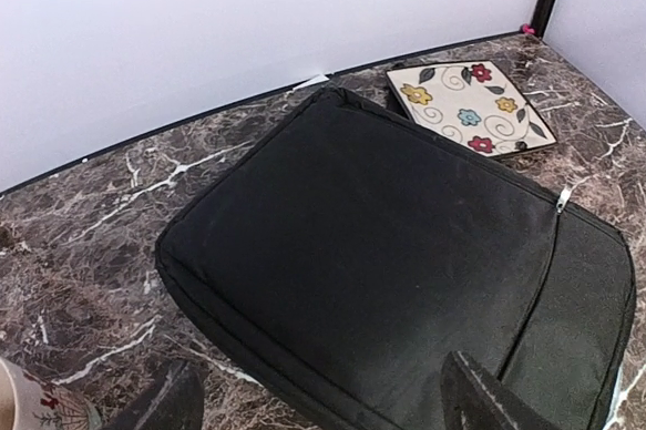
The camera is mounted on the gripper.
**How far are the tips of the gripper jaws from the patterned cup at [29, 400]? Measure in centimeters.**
25.8 cm

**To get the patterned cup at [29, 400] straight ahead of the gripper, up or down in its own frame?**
down

